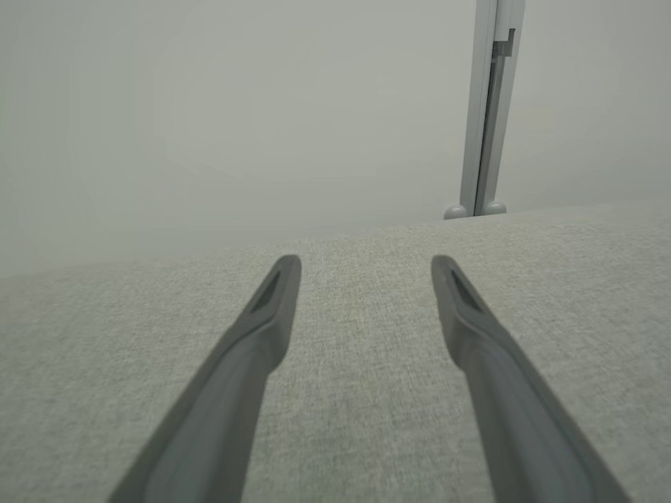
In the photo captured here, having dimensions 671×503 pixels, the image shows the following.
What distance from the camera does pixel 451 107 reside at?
1.555 ft

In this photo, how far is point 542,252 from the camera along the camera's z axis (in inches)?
7.95

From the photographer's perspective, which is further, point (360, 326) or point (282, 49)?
point (282, 49)

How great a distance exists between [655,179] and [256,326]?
0.766 meters

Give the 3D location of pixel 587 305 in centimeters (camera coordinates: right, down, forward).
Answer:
(12.2, 2.7, 15.3)

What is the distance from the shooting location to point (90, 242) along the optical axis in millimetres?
561

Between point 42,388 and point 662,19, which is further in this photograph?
point 662,19

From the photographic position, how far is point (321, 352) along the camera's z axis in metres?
0.153

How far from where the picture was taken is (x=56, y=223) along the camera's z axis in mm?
543

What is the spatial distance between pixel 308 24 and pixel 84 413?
0.447 meters

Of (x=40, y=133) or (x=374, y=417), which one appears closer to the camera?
(x=374, y=417)

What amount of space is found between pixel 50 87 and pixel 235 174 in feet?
0.793

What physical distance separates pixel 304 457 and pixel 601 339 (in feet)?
0.421

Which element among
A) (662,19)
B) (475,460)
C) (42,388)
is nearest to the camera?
(475,460)

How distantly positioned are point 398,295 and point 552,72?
0.481m

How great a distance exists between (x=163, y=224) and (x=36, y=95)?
218mm

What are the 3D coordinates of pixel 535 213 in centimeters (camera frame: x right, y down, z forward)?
(16.8, -3.2, 26.8)

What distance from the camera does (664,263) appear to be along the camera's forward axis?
0.173m

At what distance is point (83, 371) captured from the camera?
0.538 feet

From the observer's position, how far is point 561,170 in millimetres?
528

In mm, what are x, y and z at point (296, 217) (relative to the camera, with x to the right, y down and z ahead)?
(-59, -53, 552)

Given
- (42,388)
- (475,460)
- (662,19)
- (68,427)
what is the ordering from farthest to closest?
(662,19)
(42,388)
(68,427)
(475,460)

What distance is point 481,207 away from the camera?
0.567 meters
